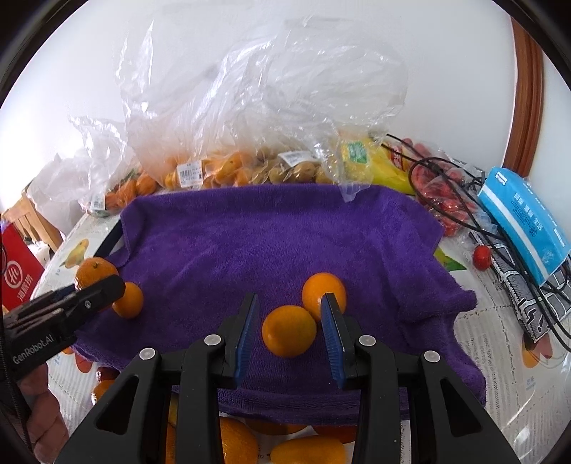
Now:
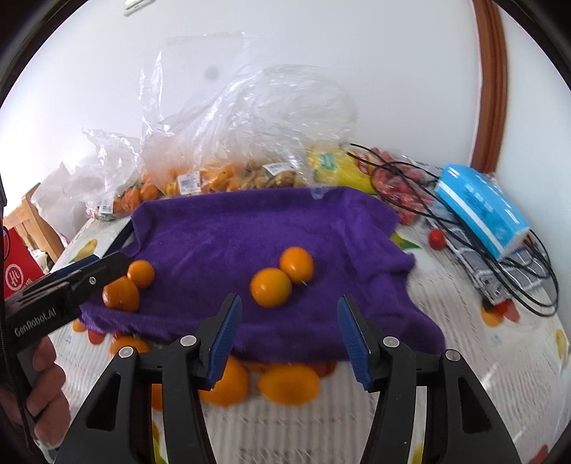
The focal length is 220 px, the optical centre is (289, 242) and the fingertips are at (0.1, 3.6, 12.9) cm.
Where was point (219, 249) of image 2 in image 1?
[221, 263]
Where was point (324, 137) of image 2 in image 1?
[357, 121]
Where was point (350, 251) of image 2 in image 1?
[390, 274]
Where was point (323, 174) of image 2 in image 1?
[353, 167]
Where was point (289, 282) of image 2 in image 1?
[314, 324]
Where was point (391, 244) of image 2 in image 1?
[444, 272]
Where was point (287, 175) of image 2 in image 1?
[309, 166]
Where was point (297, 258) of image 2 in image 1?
[324, 287]
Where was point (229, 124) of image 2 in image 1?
[236, 103]
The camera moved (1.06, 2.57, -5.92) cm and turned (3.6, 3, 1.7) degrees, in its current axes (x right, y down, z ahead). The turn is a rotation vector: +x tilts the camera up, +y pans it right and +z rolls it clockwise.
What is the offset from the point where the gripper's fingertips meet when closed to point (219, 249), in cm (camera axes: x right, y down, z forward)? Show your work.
Same point in image 1: (221, 263)
Lens distortion: small
Corrected for the turn = (221, 263) rotated by (-3.6, -3, -1.7) degrees = (208, 280)
Disparity in y = 280 − 249 = 31 px
Pixels from centre = 280 − 242 = 38 px
Depth = (focal length × move down − pixels from centre × move ahead) / disparity = (220 × 2.57 − 38 × (-5.92)) / 31 = (565.4 − (-224.96)) / 31 = 790.36 / 31 = 25.5 cm
Right of the camera ≈ -8.4 cm
Down from the camera ≈ 0.8 cm
Offset = (right, down, depth) − fingertips = (-8.4, 0.8, 25.5) − (0.1, 3.6, 12.9) = (-8.5, -2.8, 12.6) cm
Between the fingers? no
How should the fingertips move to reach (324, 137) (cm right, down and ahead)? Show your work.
Same point in image 1: (357, 121)
Lens distortion: too large to triangulate
Depth by eye ≈ 26.5 cm
Right of the camera ≈ 4.6 cm
Down from the camera ≈ -13.9 cm
Offset = (right, down, depth) − fingertips = (4.6, -13.9, 26.5) − (0.1, 3.6, 12.9) = (4.5, -17.5, 13.6) cm
Between the fingers? no
